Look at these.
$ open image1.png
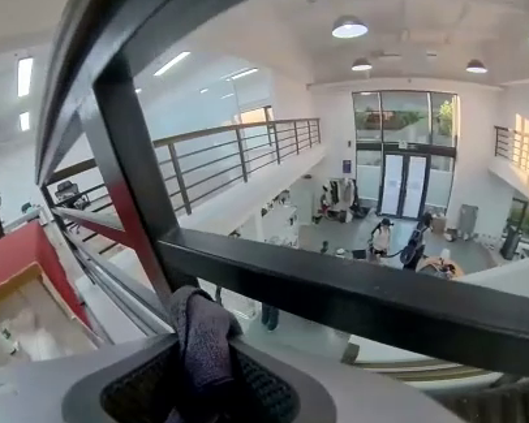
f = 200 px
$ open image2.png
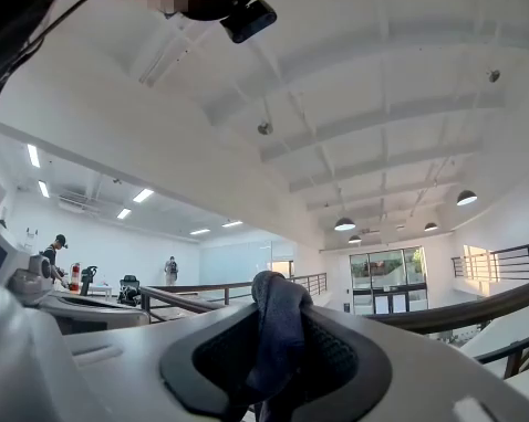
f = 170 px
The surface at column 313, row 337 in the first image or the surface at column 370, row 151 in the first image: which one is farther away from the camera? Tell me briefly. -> That would be the surface at column 370, row 151 in the first image.
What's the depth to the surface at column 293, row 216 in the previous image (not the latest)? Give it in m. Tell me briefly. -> Approximately 5.07 meters.
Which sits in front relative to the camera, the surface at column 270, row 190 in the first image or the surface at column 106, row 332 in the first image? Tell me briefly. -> The surface at column 106, row 332 in the first image.
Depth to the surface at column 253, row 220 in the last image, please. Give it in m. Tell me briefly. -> Roughly 3.32 meters.
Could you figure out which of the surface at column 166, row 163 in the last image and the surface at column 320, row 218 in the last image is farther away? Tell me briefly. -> The surface at column 320, row 218 in the last image sits farther back.
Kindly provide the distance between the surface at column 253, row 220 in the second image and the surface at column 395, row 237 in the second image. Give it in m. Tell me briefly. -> It's about 5.26 meters.
